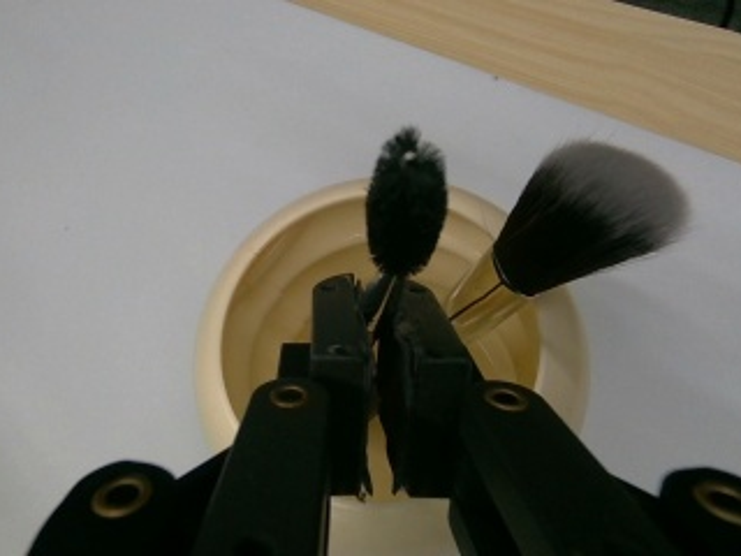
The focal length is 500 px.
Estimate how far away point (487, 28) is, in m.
0.306
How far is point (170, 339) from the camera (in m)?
0.243
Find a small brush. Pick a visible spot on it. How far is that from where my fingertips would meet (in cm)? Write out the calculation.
Where the fingertips would meet: pixel (356, 316), depth ≈ 11.2 cm
Small brush: pixel (598, 214), depth ≈ 8.4 cm
Forward = object depth - fingertip depth = 8.4 - 11.2 = -2.8 cm
Right of the fingertips ≈ 3.9 cm
Down from the fingertips ≈ -1.9 cm
Distance = sqrt(forward^2 + right^2 + down^2) = sqrt((-2.8)^2 + 3.9^2 + (-1.9)^2) = 5.2 cm
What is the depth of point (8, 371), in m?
0.259
